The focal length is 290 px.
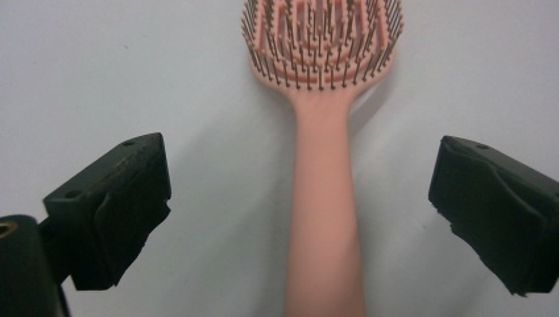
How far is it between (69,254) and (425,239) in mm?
120

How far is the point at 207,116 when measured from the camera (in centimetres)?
14.8

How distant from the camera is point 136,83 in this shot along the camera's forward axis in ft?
0.527

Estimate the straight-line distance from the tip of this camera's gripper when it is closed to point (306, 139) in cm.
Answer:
0.9

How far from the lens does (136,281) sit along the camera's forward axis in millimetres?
126

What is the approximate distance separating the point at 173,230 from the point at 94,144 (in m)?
0.068

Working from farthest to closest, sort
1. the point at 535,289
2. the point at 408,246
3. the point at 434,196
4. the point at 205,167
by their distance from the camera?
the point at 205,167 → the point at 408,246 → the point at 434,196 → the point at 535,289

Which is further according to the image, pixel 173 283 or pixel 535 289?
pixel 173 283

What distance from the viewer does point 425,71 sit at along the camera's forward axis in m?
0.140

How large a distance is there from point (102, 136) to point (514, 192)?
0.571 feet

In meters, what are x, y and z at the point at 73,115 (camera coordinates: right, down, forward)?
(-0.116, -0.024, 0.160)

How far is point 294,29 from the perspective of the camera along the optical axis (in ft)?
0.437

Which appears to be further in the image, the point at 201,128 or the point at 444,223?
the point at 201,128

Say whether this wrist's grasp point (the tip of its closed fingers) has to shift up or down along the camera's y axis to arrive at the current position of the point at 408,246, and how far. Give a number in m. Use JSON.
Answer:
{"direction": "down", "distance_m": 0.034}

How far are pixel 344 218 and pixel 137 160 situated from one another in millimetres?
65

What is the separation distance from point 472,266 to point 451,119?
2.49 inches

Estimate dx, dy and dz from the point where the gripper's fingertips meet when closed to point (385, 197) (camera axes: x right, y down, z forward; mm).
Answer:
(36, 15, 12)

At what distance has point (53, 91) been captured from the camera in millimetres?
167

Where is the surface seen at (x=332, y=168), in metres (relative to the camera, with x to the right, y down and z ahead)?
(0.018, 0.003, 0.100)

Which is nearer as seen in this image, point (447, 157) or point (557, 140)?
point (447, 157)

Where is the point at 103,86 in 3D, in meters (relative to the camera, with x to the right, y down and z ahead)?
(-0.101, -0.041, 0.163)

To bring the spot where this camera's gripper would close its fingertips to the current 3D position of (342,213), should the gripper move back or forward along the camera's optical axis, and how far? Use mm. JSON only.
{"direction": "back", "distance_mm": 18}

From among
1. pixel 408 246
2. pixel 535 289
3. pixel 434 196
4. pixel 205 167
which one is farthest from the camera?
pixel 205 167

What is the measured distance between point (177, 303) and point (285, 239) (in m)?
0.053

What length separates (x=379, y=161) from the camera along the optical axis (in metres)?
0.129

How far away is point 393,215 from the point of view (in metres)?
0.121

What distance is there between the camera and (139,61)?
165 millimetres
